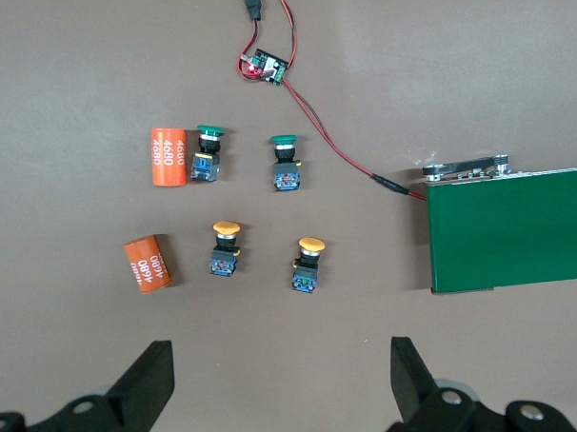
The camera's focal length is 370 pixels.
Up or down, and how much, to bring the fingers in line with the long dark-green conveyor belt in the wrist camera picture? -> 0.7 cm up
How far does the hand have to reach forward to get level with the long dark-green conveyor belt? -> 32.3 cm
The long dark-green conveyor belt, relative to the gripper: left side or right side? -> Right
